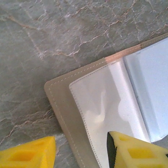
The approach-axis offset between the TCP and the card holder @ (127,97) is 5 cm.
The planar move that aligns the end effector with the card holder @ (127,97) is 5 cm to the right and 0 cm up.
